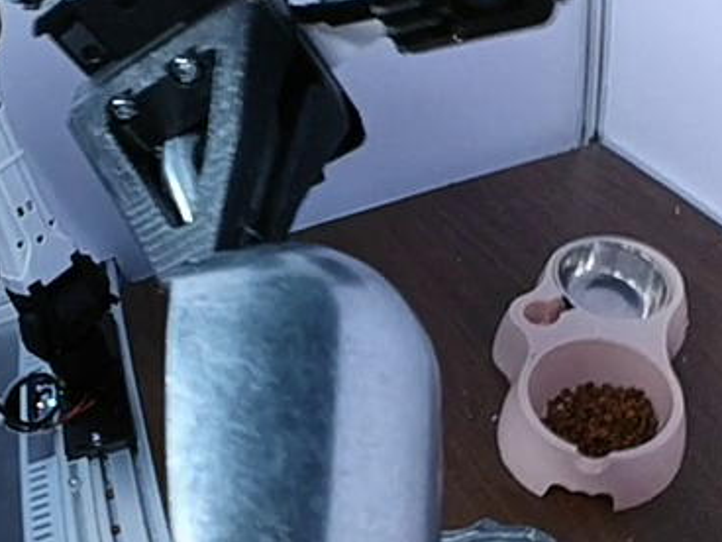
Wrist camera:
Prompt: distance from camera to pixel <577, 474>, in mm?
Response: 461

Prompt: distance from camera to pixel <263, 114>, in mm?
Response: 156

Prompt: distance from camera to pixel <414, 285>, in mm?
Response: 712

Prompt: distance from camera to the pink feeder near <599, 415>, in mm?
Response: 519

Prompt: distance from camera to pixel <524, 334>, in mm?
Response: 563

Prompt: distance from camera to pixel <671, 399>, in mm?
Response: 489

